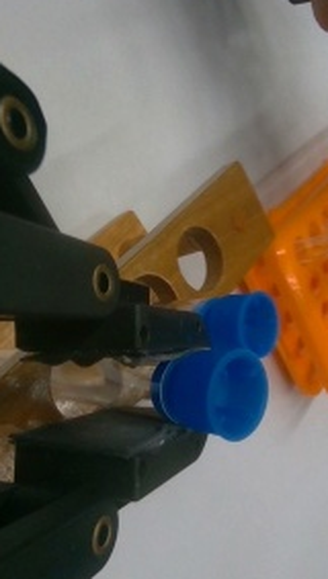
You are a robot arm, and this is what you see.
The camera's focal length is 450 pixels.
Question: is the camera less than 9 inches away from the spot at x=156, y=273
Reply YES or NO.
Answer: YES

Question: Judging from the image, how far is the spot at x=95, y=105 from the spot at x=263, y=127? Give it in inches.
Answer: I'd say 6 inches.

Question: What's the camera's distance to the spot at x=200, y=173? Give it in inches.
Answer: Approximately 11 inches.

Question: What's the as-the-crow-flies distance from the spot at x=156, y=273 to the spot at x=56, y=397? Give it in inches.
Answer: The distance is about 2 inches.

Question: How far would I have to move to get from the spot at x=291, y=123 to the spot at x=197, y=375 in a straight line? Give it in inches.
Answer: Roughly 14 inches.

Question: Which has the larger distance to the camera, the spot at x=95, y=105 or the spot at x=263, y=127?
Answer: The spot at x=263, y=127 is further.

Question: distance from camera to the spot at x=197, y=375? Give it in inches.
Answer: The spot at x=197, y=375 sits about 3 inches away.

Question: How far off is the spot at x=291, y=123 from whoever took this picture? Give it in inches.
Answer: 15 inches from the camera.

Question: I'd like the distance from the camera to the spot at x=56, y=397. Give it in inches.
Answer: 4 inches.

